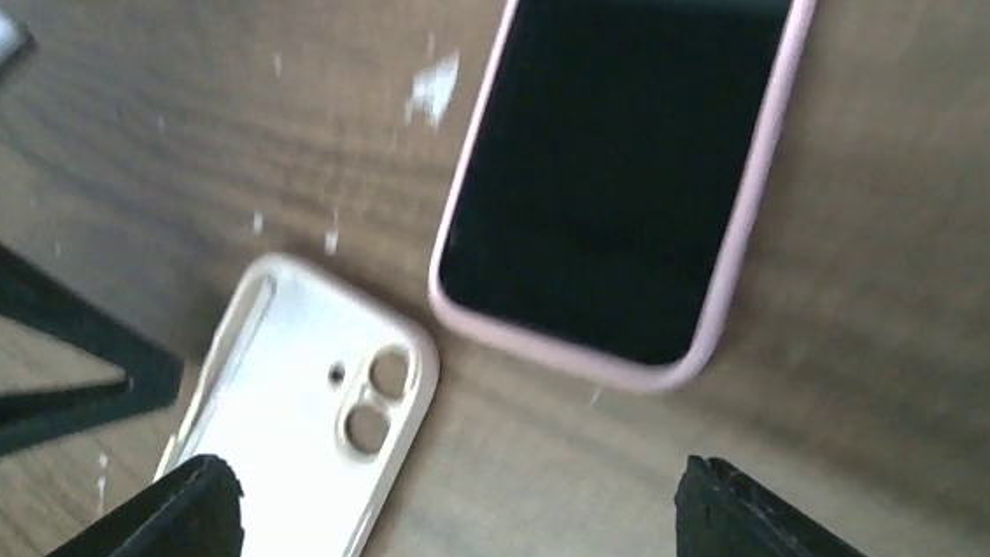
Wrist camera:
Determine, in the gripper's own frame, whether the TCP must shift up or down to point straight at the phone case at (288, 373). down
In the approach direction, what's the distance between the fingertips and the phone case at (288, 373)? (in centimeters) 10.9cm
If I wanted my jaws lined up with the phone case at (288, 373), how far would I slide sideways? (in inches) 2.1in left
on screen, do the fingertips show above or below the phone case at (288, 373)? below
